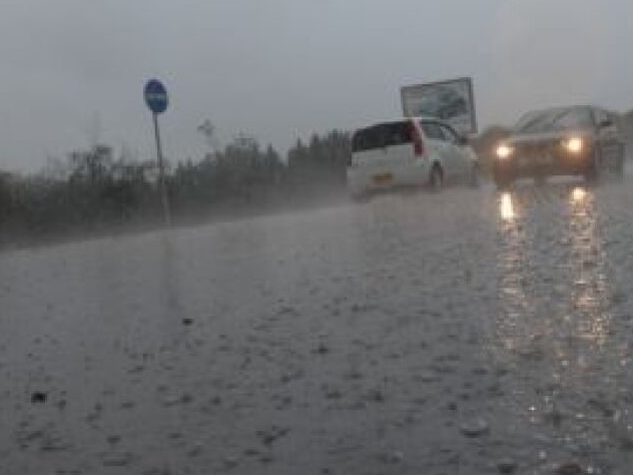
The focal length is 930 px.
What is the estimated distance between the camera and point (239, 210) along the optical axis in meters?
23.1

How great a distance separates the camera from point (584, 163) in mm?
15735

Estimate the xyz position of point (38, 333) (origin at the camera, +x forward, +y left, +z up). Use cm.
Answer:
(535, 157, -54)

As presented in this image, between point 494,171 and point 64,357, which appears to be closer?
point 64,357

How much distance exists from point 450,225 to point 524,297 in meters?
4.54

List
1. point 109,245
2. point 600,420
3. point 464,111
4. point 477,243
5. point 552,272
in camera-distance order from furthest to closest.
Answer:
point 464,111 → point 109,245 → point 477,243 → point 552,272 → point 600,420

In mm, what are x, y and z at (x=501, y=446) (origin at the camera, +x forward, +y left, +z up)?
(2517, -503, -568)

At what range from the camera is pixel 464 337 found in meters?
3.88

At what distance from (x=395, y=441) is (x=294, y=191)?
2408 centimetres

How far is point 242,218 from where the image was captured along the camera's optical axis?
61.1ft

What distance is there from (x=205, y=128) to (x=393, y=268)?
2632 cm

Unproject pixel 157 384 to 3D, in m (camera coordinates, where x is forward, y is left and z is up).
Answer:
(3.67, 0.62, -0.57)

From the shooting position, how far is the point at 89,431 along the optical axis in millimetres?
3117

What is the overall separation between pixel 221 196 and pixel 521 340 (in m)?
21.2

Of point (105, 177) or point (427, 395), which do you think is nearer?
point (427, 395)

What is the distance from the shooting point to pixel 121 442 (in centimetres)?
295

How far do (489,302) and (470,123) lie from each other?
37.7 metres

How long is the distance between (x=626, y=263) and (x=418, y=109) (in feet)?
122

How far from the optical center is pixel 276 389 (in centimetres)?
339

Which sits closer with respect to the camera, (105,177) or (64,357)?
(64,357)

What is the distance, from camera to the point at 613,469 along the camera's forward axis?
7.45 feet

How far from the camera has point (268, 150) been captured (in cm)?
2810

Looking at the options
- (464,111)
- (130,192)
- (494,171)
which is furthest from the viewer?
(464,111)
